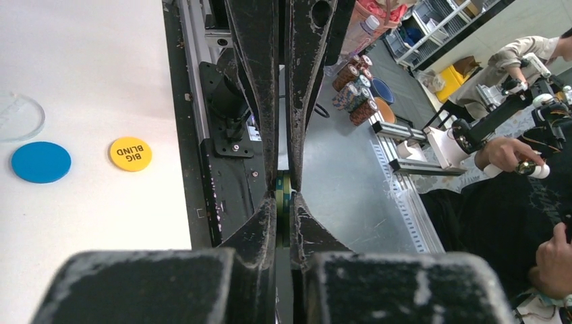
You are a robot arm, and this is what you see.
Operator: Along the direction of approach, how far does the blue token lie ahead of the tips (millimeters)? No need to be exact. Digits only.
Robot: 126
